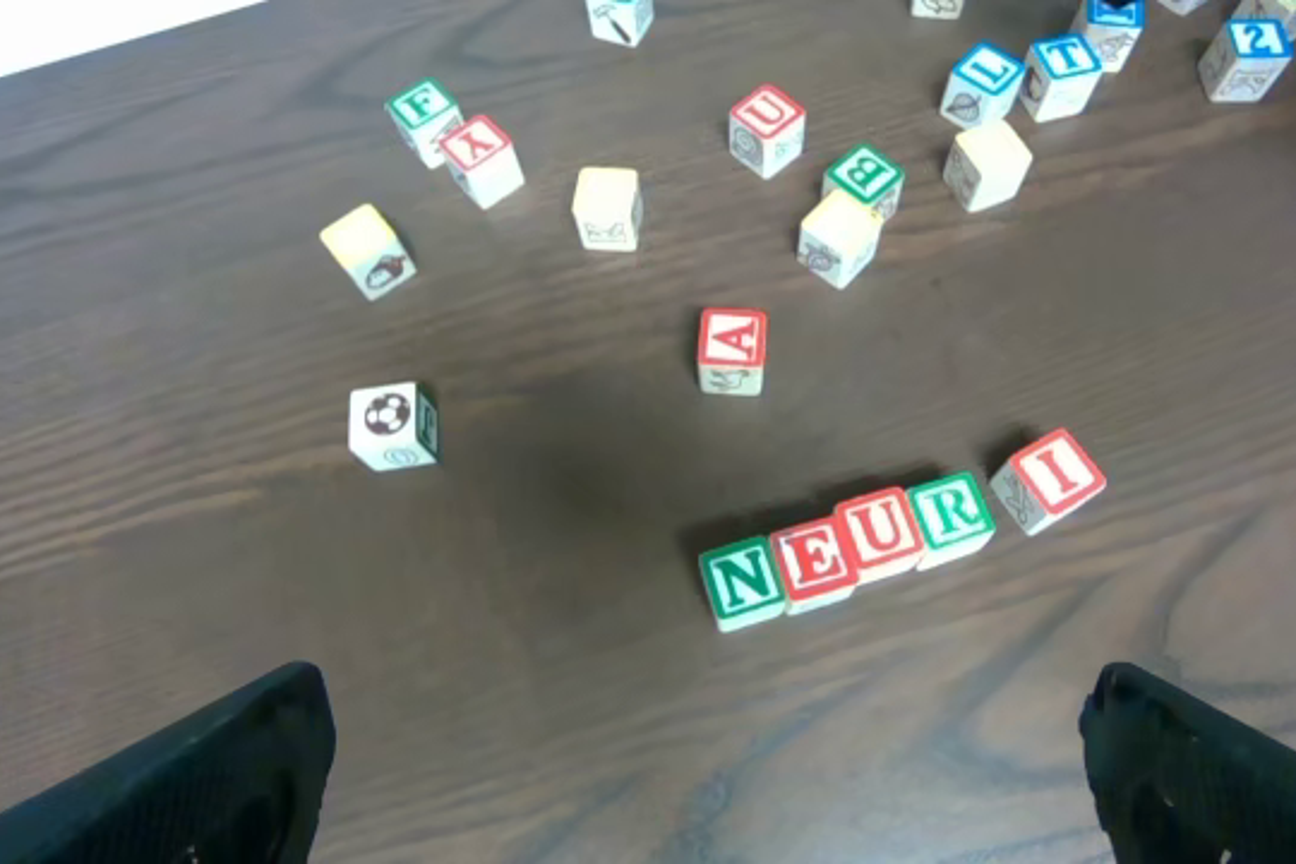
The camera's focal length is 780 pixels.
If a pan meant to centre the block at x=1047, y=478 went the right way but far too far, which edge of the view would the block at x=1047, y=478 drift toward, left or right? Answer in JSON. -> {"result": "left"}
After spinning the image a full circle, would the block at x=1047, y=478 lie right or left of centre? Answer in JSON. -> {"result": "right"}
